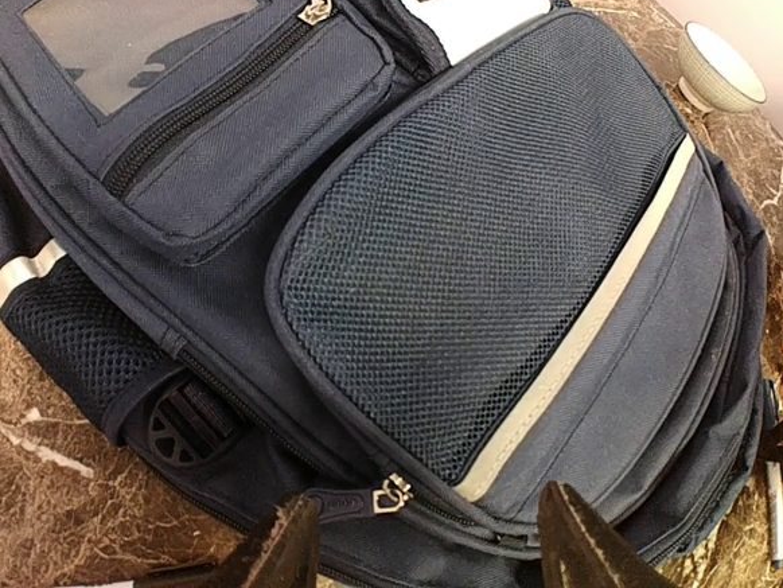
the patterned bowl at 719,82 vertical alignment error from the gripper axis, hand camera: 104 millimeters up.
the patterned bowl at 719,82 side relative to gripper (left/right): Right.
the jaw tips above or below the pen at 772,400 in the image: Below.
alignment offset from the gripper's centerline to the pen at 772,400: 254 millimeters to the right / 106 millimeters down.
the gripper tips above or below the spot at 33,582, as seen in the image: Above.
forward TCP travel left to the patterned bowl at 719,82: 320 millimeters.
